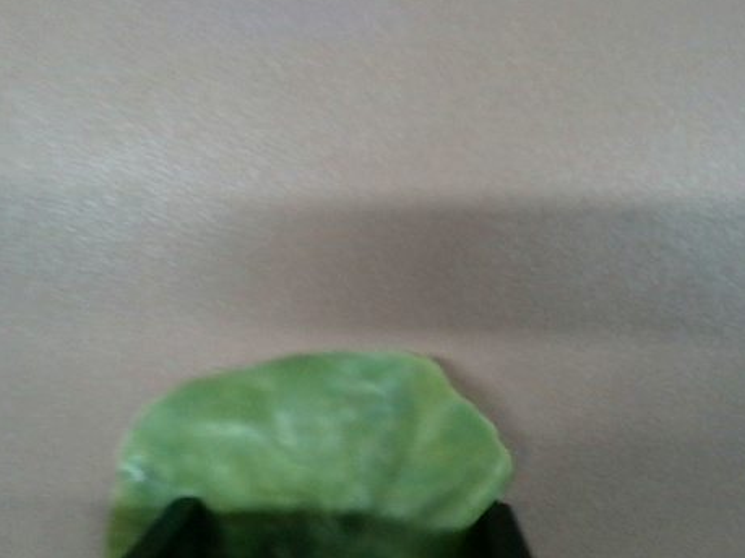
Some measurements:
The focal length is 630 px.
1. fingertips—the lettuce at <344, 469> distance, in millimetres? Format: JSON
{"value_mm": 40}
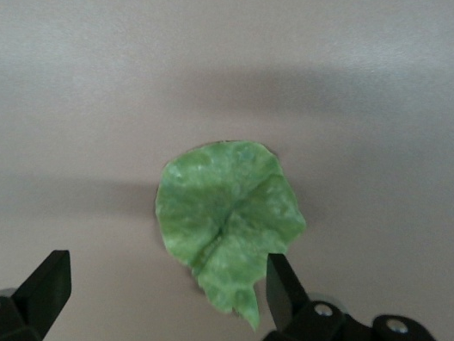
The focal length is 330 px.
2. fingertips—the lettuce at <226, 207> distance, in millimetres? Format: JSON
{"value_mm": 104}
